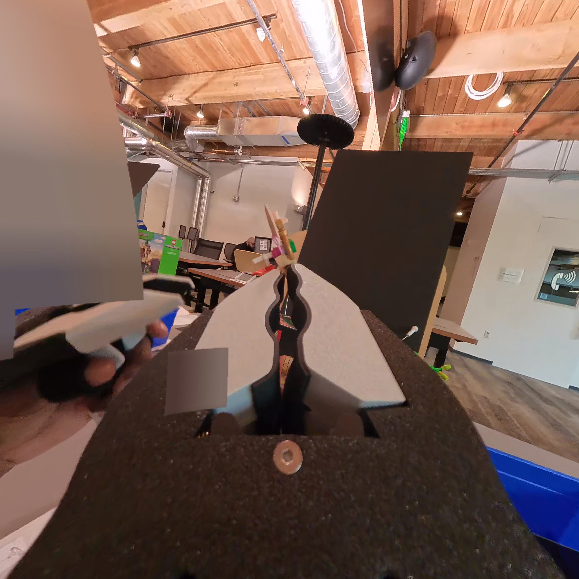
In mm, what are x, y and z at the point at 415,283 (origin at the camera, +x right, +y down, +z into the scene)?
(240, -12, 463)

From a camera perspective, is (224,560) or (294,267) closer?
(224,560)

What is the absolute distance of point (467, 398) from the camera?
2.48m

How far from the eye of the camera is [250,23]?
2.67 m

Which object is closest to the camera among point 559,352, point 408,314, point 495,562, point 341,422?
point 495,562

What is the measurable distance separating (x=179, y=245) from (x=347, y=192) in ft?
2.51

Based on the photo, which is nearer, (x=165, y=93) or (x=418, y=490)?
(x=418, y=490)

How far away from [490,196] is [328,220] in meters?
5.43

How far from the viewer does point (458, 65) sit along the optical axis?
2.39 metres

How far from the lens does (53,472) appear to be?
284 mm

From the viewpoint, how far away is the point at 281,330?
43.1 centimetres

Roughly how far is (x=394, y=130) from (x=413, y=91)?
1.798ft

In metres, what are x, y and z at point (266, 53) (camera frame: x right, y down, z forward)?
(-0.300, -3.027, 3.120)

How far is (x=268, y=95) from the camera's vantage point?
3.33m

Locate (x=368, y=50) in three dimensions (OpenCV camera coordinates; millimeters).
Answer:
(500, -1508, 1534)

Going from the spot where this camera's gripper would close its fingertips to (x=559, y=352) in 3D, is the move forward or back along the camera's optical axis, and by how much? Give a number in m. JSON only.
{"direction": "forward", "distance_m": 3.442}

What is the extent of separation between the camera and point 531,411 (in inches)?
99.22

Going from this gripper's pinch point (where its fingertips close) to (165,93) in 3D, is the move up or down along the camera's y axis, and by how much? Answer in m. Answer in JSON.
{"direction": "up", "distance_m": 3.242}

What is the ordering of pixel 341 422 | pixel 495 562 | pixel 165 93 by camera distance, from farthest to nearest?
pixel 165 93 → pixel 341 422 → pixel 495 562

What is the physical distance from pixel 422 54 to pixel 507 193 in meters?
2.82

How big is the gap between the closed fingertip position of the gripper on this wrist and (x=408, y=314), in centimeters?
38.9

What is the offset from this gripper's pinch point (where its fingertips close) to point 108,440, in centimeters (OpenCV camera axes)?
(-3.9, 4.5, -8.8)

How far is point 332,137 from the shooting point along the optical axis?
1.71 meters

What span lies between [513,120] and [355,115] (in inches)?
88.08

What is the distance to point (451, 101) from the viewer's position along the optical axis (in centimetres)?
324.1

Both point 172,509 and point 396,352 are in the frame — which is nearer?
point 172,509

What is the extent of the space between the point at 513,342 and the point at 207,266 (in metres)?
4.71
